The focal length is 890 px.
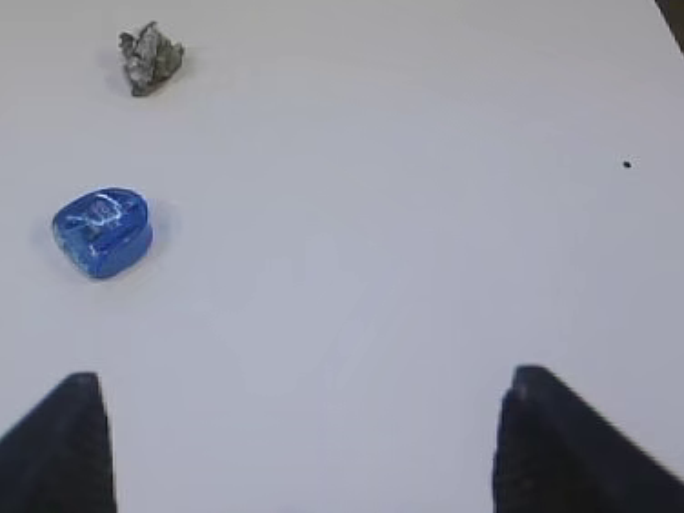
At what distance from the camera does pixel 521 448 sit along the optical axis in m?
0.110

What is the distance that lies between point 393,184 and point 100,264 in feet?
0.473

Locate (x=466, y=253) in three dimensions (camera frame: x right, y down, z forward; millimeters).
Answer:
(57, -1, 411)

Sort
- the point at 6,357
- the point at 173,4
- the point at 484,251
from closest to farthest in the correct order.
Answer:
the point at 6,357 < the point at 484,251 < the point at 173,4

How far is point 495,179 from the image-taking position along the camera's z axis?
0.438m

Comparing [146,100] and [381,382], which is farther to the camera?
[146,100]

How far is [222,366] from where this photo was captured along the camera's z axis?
14.56 inches

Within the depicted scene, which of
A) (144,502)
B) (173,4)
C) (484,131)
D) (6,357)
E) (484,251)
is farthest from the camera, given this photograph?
(173,4)

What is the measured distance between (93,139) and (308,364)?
0.165m

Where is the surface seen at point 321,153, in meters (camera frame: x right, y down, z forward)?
(-0.010, -0.051, 0.442)

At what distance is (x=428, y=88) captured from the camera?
0.475 m

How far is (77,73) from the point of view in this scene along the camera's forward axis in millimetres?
467

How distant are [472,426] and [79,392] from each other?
0.270 m

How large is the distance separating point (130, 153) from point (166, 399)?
0.446 ft

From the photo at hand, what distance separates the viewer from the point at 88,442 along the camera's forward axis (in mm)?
104

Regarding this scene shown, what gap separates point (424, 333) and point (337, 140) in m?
0.118

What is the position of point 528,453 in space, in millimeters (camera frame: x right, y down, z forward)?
(22, 23, 107)

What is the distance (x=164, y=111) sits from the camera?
45.4cm

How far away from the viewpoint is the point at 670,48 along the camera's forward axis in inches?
19.70

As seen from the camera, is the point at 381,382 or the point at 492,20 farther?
the point at 492,20

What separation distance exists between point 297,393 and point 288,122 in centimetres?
15.3

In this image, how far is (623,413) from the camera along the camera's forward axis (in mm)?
367
